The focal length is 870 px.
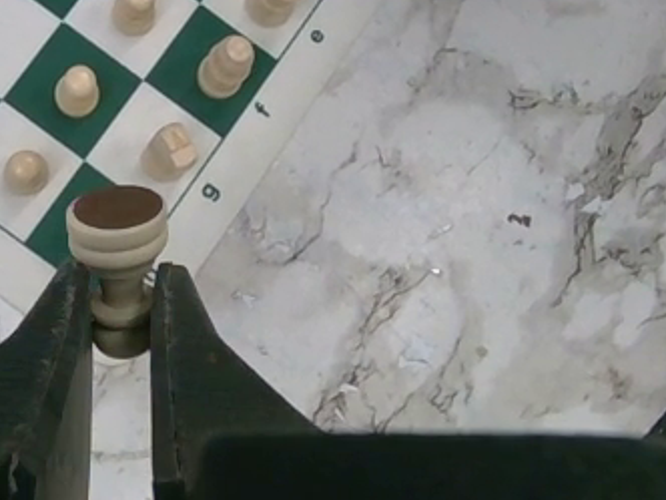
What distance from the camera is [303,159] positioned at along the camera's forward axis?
13.01 inches

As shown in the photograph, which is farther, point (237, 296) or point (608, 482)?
point (237, 296)

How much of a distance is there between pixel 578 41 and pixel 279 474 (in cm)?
35.9

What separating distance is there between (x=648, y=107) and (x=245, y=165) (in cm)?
16.8

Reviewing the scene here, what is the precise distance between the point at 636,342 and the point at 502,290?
5.9 cm

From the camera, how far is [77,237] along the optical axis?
0.425 feet

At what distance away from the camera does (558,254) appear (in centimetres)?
36.1

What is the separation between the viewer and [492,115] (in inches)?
13.94

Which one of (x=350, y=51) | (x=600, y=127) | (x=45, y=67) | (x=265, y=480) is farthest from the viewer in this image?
(x=600, y=127)

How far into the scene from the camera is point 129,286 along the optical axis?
13.4 centimetres

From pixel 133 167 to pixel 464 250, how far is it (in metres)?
0.131

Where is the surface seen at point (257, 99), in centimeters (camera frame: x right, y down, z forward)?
(-2.9, -5.6, 32.4)

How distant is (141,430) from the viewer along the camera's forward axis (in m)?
0.079

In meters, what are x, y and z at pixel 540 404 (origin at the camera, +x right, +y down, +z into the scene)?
(0.076, 0.058, 0.357)

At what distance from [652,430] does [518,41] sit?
0.160 metres

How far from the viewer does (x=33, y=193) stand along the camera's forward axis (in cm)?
29.5

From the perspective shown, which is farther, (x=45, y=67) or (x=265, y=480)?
(x=45, y=67)

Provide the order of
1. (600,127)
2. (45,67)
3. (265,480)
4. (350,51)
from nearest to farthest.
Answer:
(265,480), (45,67), (350,51), (600,127)

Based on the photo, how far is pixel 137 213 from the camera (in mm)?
133

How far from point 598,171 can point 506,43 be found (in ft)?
0.205

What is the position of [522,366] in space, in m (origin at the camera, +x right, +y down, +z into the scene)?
(0.069, 0.043, 0.355)

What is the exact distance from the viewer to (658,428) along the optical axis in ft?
1.217

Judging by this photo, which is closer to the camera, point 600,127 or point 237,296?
point 237,296
